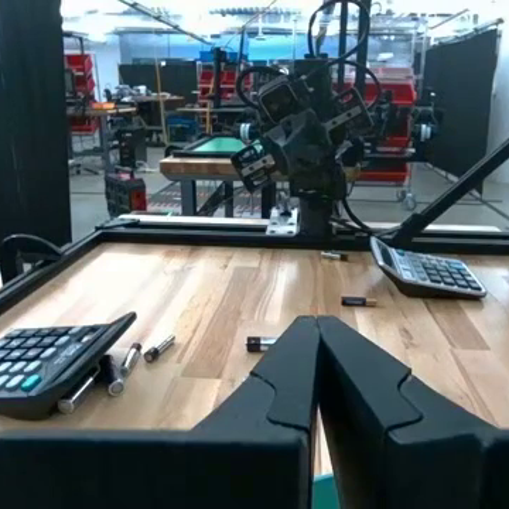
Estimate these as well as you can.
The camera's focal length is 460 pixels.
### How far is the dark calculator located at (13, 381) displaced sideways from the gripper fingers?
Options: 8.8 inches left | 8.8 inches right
8.8 inches left

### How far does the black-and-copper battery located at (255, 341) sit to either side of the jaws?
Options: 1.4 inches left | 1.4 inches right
1.4 inches left

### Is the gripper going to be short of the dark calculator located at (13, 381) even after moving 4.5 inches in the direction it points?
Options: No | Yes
Yes

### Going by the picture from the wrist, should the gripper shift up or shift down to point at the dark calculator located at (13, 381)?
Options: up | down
down

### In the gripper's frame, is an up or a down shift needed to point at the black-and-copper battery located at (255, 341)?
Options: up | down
down

